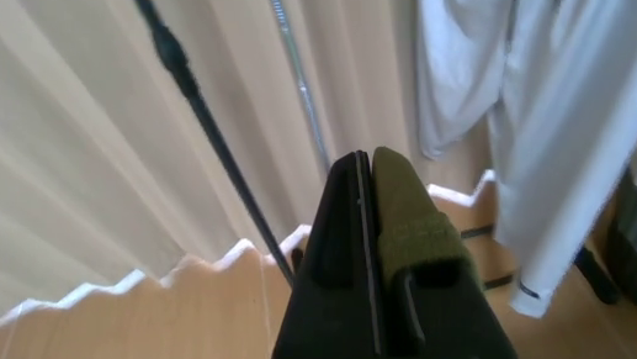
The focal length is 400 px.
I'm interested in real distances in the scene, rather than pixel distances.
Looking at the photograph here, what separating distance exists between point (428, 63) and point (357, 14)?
17.1cm

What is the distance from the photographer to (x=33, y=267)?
3.785 ft

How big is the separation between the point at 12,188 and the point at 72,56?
394 mm

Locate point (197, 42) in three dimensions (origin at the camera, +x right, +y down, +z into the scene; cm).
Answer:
(-23.6, -26.8, 80.0)

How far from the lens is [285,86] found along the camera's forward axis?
86.5 cm

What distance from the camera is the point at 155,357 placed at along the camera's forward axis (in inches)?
44.92

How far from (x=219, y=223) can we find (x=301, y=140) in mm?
405

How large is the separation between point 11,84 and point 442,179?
1.088 m

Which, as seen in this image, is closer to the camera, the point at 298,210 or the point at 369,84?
the point at 369,84

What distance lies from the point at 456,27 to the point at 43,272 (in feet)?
4.123

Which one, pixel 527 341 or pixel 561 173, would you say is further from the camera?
pixel 527 341

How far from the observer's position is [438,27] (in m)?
0.721

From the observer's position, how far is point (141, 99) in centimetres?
85.2

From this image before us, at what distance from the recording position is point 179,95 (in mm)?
837

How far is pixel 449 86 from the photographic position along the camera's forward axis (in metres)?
0.783

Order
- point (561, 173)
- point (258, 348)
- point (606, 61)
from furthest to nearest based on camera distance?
point (258, 348)
point (561, 173)
point (606, 61)

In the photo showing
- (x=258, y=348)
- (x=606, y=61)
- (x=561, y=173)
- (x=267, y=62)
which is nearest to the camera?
(x=606, y=61)

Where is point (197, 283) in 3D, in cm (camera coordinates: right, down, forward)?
(-37.8, 32.5, 126.8)

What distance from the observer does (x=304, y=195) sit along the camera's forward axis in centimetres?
116.6

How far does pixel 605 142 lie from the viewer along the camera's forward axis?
49.5 cm

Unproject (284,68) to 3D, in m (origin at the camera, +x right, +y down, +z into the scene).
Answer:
(-0.070, -0.226, 0.827)

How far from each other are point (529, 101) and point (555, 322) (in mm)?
652

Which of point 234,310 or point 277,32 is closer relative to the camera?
point 277,32
